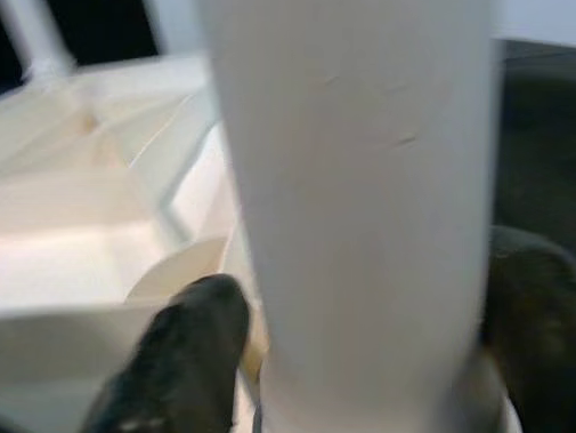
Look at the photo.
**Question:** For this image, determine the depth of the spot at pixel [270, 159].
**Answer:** ~6.1cm

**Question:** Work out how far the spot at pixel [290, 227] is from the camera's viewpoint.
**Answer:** ~6.5cm

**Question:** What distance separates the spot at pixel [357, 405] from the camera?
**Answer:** ~7.5cm

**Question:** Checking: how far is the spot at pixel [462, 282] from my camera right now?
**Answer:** ~6.8cm

